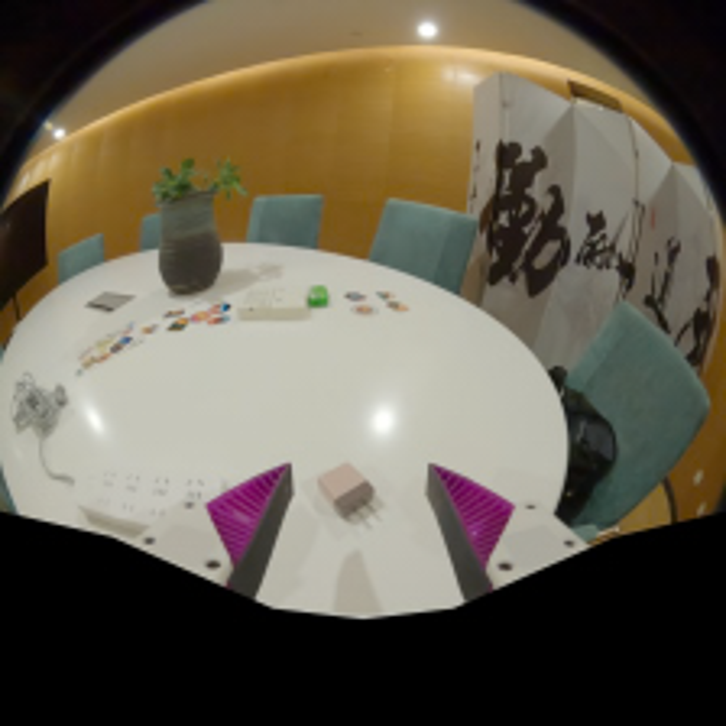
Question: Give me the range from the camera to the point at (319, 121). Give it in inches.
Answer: Roughly 75.1 inches.

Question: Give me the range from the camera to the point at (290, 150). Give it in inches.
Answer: Roughly 83.8 inches.

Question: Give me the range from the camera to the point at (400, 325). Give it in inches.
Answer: Roughly 23.1 inches.

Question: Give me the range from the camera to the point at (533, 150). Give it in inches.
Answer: Roughly 31.5 inches.

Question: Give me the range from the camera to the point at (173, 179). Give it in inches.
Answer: Roughly 17.8 inches.

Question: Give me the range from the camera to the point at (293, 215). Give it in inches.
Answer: Roughly 55.4 inches.

